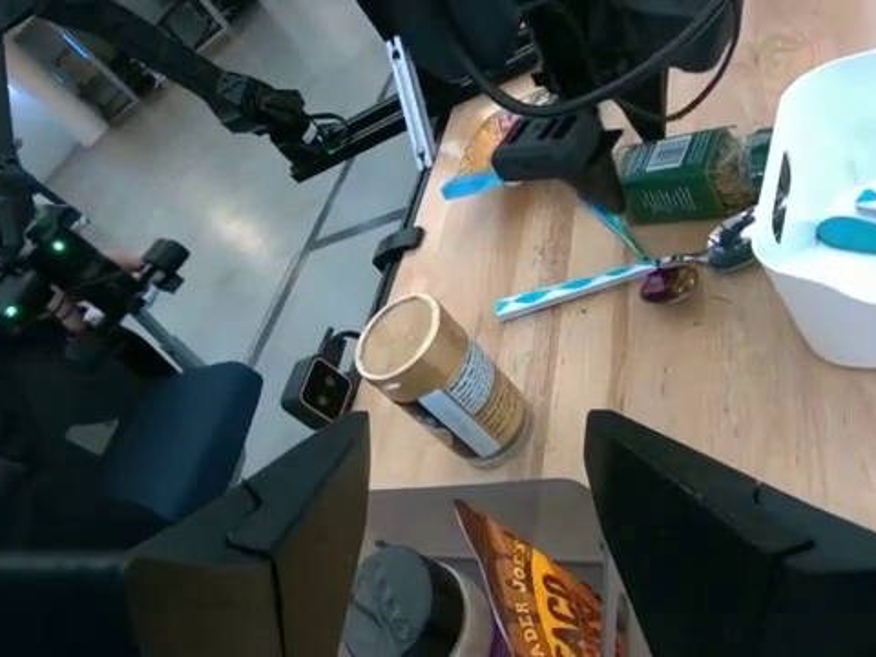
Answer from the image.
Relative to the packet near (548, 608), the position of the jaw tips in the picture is higher.
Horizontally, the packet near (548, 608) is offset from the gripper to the right.
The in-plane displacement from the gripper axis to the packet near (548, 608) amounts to 3.5 cm right and 10.9 cm down.
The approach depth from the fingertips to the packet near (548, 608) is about 6.5 cm.
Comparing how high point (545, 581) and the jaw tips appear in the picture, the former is lower.
